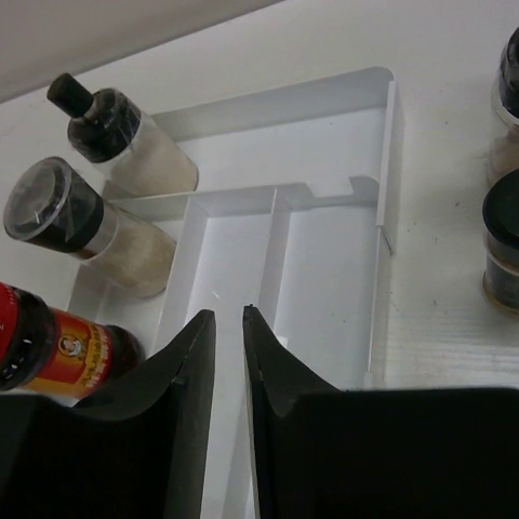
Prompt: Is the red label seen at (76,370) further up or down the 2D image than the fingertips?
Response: The red label seen at (76,370) is further down in the 2D image.

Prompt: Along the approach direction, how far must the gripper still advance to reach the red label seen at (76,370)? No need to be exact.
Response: Roughly 5 cm.

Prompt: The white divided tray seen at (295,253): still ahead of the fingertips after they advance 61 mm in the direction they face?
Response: Yep.

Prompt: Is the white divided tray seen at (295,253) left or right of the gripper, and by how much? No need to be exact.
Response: Maybe 5 cm right.

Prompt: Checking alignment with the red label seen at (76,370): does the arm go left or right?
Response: The answer is left.

